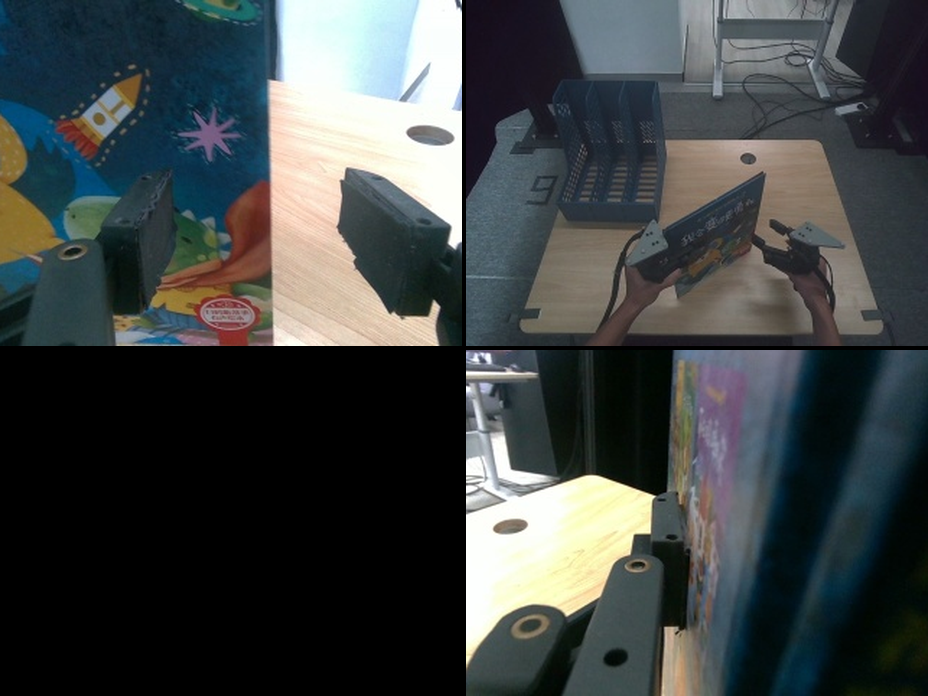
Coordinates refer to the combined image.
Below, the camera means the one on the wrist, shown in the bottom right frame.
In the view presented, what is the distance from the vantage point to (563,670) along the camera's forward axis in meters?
0.06

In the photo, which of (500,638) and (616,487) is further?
(616,487)

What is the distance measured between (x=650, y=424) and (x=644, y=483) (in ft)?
1.03

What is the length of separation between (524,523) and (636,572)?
47.5 centimetres

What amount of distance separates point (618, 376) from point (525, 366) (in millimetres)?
535

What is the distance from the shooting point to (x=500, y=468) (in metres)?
2.10

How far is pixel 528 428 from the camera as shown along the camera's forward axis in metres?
1.71

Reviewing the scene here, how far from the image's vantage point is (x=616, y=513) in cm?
53.5

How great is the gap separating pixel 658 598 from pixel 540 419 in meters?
1.87

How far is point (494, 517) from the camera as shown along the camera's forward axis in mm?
478

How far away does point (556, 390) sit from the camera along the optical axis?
5.091 ft

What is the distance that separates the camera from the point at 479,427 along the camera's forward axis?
168.8 cm

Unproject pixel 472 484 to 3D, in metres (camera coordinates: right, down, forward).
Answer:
(-1.423, -0.243, 1.874)

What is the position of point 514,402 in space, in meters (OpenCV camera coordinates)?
(-1.027, -0.679, 1.680)

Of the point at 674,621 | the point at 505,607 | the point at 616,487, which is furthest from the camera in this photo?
the point at 616,487

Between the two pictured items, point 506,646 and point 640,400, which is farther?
point 640,400

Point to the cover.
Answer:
[743, 529]

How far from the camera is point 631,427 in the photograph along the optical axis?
1.54 meters
